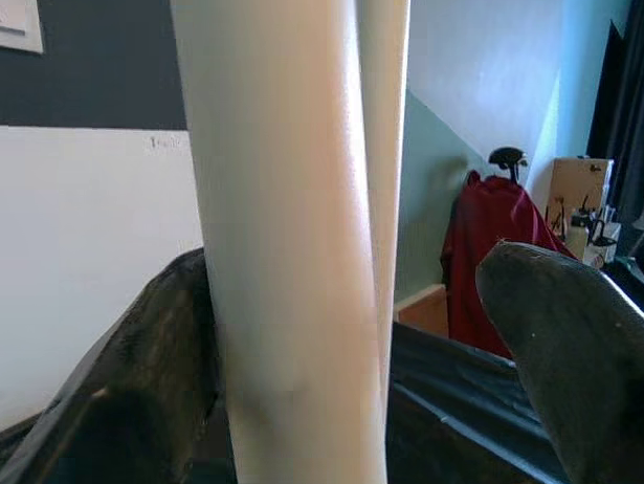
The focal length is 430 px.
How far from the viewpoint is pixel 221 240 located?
6.8 centimetres

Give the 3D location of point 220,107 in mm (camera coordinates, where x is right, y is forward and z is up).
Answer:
(-15, 64, 20)

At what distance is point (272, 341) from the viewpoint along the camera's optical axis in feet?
0.224

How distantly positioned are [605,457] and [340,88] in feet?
0.222

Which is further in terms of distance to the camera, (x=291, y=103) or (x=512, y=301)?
(x=512, y=301)

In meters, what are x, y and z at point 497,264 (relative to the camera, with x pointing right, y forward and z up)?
(0.039, 0.094, -0.005)

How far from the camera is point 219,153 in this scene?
0.066m

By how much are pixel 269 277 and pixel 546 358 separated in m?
0.050

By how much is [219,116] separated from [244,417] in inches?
2.00

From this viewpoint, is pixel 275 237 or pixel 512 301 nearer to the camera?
pixel 275 237

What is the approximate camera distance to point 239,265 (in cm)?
6.7

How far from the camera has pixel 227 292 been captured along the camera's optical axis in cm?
6.9

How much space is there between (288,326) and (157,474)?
2.9 centimetres

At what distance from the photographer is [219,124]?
6.5cm

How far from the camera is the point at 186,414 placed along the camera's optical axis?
2.83 inches

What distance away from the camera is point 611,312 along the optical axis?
0.064 m

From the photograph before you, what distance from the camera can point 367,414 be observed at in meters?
0.077

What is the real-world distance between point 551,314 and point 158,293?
0.068m

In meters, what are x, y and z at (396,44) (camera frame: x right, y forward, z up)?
(0.017, 0.093, 0.044)

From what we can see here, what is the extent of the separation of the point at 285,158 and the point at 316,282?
20mm
